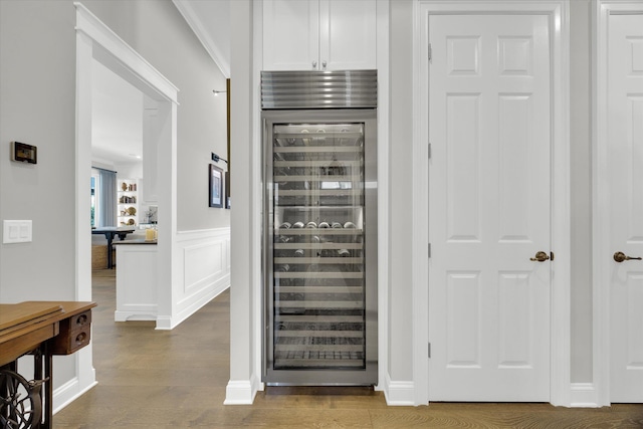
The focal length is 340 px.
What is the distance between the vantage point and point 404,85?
2104 mm

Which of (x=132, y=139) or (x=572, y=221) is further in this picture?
(x=132, y=139)

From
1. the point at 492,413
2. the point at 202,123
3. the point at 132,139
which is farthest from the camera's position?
the point at 132,139

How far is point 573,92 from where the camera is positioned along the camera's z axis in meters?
2.08

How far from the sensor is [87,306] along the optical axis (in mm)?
1460

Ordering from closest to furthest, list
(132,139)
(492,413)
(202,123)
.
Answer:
(492,413), (202,123), (132,139)

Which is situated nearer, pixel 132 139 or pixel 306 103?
pixel 306 103

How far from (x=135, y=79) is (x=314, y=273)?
7.96ft

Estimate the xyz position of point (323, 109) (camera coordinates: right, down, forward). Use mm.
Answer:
(10, -679, 2170)

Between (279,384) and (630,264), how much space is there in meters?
2.34

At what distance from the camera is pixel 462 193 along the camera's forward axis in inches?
82.4

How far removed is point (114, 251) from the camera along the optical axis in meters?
8.57

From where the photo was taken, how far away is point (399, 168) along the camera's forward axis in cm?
211

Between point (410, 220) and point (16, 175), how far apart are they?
221cm

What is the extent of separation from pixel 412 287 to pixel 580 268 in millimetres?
1039

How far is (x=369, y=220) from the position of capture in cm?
220

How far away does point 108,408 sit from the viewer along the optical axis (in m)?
2.05

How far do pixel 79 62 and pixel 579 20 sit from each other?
10.5 feet

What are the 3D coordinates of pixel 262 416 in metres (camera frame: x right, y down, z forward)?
(-0.34, 1.18, 1.97)

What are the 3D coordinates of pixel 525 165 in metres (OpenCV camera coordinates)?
(1.27, -0.30, 2.09)

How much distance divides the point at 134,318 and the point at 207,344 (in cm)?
127

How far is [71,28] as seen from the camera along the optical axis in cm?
217
